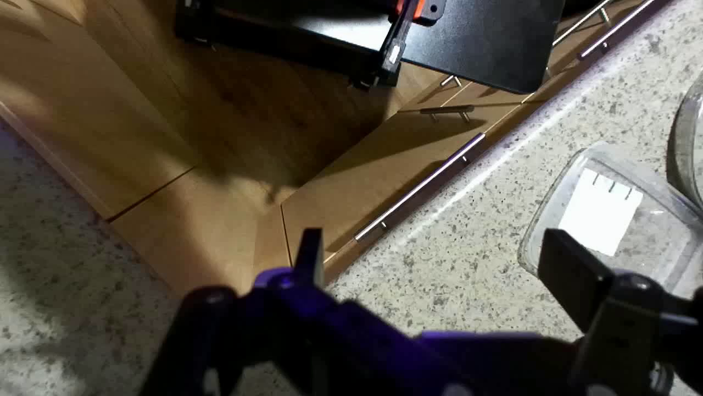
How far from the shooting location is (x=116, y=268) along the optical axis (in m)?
0.353

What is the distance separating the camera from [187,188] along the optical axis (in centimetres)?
76.8

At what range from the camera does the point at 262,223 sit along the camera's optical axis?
107.0 cm

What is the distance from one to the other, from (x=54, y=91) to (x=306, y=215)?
454 mm

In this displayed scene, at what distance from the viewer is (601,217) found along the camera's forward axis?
442 mm

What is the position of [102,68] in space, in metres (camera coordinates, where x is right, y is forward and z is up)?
(-0.557, 0.893, 0.289)

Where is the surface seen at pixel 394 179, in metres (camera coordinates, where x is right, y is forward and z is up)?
(0.063, 0.638, 0.031)

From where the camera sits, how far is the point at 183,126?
44.31 inches

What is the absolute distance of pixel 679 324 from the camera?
110 millimetres

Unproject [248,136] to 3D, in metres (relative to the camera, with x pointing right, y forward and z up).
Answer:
(-0.307, 1.170, 0.180)

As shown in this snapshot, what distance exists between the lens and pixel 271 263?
687mm

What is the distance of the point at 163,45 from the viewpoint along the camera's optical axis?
109.5cm

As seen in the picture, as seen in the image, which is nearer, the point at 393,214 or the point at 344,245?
the point at 393,214

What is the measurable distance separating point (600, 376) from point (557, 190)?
1.297ft

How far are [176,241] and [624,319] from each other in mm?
554

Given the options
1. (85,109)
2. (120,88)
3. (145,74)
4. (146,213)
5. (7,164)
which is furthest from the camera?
(145,74)

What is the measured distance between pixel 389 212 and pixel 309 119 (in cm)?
77.6

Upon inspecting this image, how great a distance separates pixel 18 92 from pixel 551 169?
23.81 inches

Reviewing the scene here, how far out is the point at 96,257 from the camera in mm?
348

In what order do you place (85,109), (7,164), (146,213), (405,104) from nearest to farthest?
(7,164) < (146,213) < (85,109) < (405,104)

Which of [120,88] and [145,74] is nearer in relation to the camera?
[120,88]

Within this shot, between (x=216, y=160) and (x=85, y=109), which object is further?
(x=216, y=160)

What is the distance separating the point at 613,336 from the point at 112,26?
128.3 centimetres
